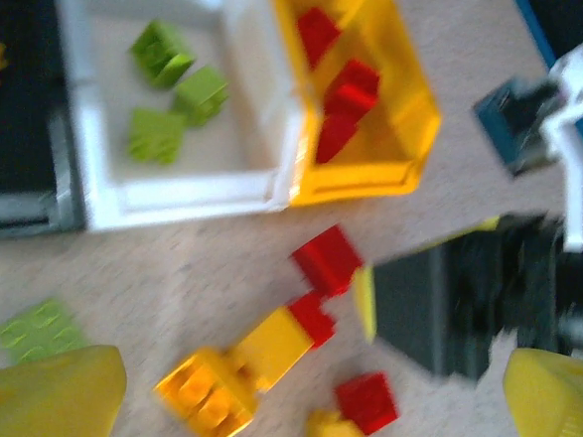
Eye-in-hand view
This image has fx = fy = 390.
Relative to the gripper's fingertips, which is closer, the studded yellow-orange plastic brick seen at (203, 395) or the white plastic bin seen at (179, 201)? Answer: studded yellow-orange plastic brick
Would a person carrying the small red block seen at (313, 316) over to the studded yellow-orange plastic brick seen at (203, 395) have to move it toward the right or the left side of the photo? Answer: left
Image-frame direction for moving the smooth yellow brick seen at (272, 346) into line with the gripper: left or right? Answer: right
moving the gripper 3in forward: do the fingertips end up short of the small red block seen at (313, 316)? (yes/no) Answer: Yes
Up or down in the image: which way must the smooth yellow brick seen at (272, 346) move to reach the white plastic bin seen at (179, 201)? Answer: up
